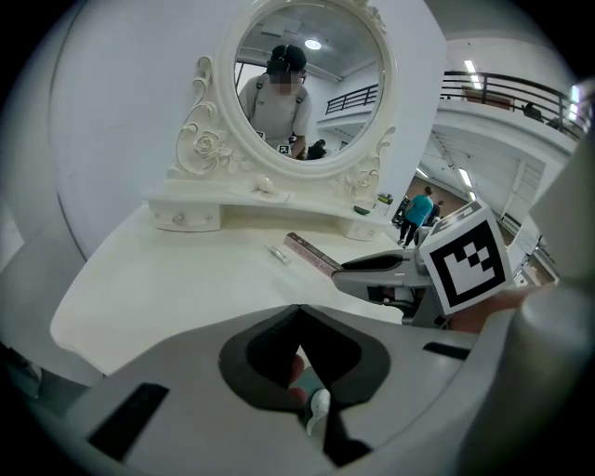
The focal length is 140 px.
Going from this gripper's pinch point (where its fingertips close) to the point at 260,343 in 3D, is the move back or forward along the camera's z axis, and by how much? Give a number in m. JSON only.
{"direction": "back", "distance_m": 0.046}

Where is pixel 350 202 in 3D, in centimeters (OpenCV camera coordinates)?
(19.8, -13.4, 50.2)

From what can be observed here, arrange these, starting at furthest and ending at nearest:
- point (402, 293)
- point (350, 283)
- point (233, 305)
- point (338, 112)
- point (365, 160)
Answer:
point (338, 112) → point (365, 160) → point (233, 305) → point (350, 283) → point (402, 293)

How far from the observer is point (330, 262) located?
205mm

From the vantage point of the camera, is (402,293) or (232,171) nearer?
(402,293)

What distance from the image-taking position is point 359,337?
6.0 centimetres

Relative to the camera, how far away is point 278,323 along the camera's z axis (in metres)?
0.078

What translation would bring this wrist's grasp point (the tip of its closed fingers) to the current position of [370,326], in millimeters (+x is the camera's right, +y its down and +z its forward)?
(35, -1, -41)

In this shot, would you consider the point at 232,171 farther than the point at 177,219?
Yes

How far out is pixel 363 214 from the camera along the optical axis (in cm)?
42.6

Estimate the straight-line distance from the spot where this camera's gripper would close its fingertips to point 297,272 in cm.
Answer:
16.6

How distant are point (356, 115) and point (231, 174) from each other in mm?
5064

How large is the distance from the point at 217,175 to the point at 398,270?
1.415ft

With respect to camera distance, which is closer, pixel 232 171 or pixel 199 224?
pixel 199 224

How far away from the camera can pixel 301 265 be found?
297 millimetres

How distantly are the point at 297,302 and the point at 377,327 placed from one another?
0.169 metres

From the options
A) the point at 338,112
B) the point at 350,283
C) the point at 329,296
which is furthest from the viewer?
the point at 338,112

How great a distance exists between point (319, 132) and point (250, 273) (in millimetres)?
6146

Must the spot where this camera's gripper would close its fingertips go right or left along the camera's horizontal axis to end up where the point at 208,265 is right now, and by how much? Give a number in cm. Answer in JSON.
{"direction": "left", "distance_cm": 17.0}

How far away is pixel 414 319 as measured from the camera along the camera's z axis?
9.5 centimetres

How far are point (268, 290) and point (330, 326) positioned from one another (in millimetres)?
171

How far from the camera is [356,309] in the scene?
0.234m

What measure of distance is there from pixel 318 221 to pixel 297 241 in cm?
30.4

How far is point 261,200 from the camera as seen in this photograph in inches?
11.67

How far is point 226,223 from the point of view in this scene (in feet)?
1.151

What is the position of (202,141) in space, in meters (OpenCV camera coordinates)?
(-0.228, -0.231, 0.261)

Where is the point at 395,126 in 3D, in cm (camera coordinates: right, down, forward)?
(34.4, -38.8, 35.5)
